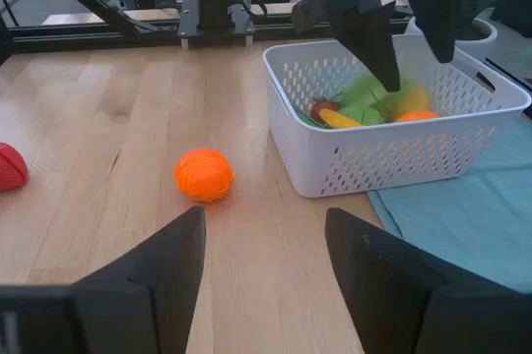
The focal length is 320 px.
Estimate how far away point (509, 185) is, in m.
0.299
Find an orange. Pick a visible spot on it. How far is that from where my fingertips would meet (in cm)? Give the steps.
Where the fingertips would meet: at (265, 228), depth ≈ 10.9 cm
Orange: at (203, 172), depth ≈ 27.7 cm
Ahead = object depth − fingertip depth = 27.7 − 10.9 = 16.8 cm
Right of the fingertips ≈ -3.7 cm
Down from the fingertips ≈ -2.0 cm
Total distance = √(ahead² + right² + down²) = √(16.8² + (-3.7)² + (-2.0)²) = 17.3 cm
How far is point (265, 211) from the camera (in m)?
0.288
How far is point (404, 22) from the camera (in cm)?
55.6
